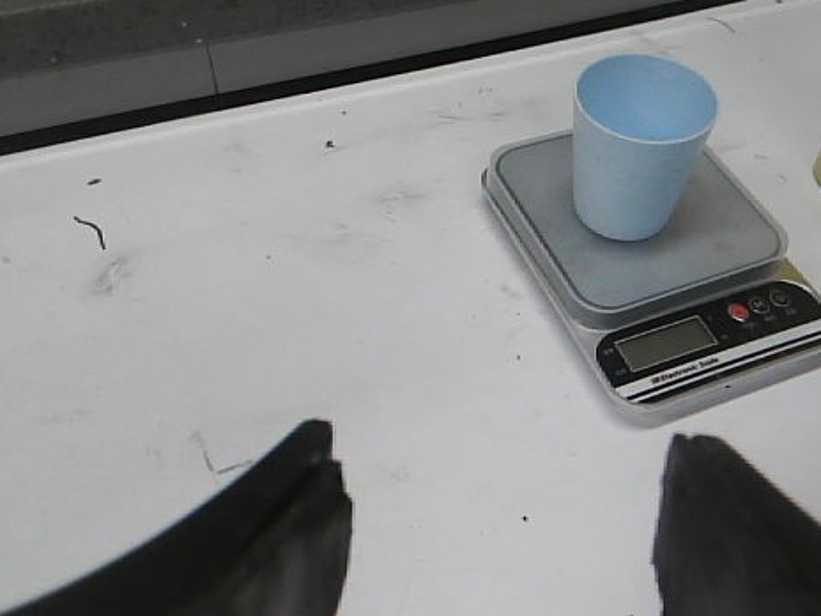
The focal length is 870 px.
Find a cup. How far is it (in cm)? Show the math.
Pixel: (644, 107)
Endpoints: (645, 55), (645, 238)
Apparent size = 238 − 55 = 183 px
True size ≈ 9.9 cm
Distance from the camera = focal length × true size / apparent size = 870 × 9.9 / 183 = 47.1 cm
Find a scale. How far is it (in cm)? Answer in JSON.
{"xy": [690, 317], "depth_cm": 48.2}
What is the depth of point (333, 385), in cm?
46.2
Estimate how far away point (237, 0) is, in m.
0.55
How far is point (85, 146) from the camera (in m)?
0.57
